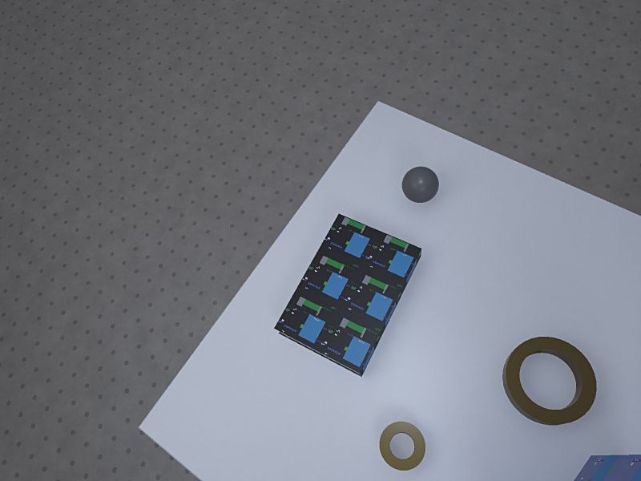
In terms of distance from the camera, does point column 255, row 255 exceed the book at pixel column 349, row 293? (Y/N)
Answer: Y.
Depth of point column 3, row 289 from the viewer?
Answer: ~1.688 m.
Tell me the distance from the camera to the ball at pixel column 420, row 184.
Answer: ~0.750 m.
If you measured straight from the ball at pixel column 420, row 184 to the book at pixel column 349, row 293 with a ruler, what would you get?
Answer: ~0.195 m.
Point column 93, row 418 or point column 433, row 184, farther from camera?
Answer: Point column 93, row 418.
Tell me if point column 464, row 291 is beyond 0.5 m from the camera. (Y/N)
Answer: Y.
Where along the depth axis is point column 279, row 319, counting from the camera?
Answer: ~0.719 m.
